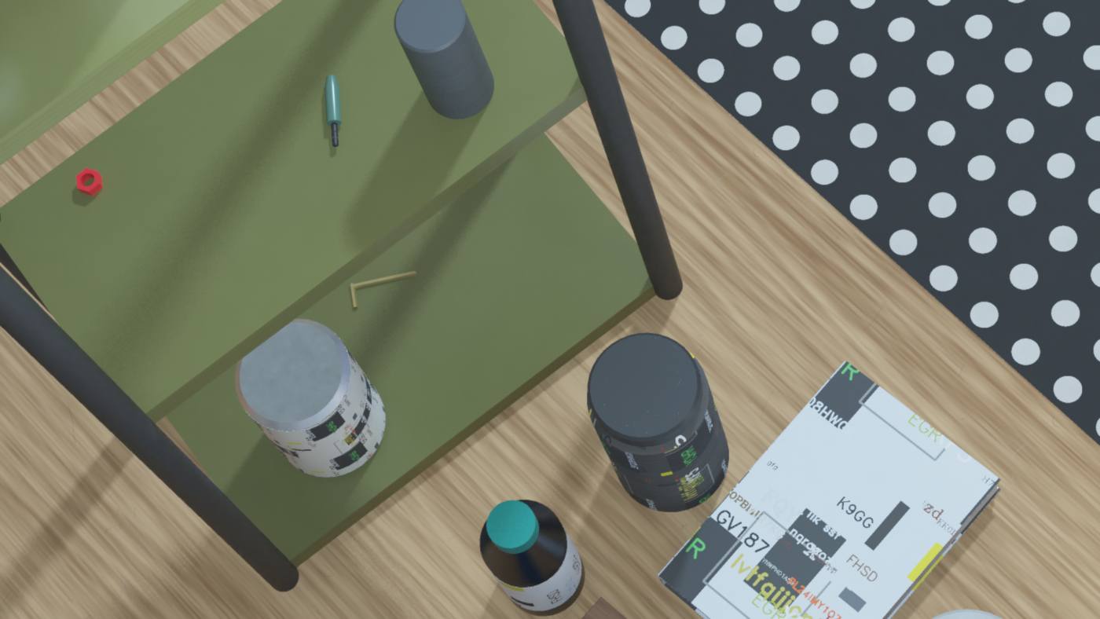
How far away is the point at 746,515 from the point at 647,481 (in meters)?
0.076

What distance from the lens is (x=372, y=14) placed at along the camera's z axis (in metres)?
1.497

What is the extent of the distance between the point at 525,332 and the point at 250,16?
0.328m

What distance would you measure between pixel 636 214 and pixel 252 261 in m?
0.276

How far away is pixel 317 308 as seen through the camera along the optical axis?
178.3 cm

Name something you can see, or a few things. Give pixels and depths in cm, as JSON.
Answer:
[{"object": "cylinder", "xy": [445, 56], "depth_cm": 139.2}, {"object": "can", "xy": [312, 400], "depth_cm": 164.2}]

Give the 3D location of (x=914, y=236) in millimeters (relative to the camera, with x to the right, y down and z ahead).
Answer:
(331, -66, 2409)

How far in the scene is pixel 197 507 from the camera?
61.02 inches

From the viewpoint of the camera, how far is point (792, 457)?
1.689 meters

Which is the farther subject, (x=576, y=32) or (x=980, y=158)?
(x=980, y=158)

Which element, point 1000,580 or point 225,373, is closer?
point 1000,580

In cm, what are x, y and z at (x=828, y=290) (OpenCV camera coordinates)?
(18.4, -1.3, 174.9)

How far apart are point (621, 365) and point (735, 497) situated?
149mm

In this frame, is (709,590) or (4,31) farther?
(709,590)

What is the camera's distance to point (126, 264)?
1.467 m

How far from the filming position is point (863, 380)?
1.699 metres

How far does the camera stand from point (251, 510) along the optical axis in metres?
1.741

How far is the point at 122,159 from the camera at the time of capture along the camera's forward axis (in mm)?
1490
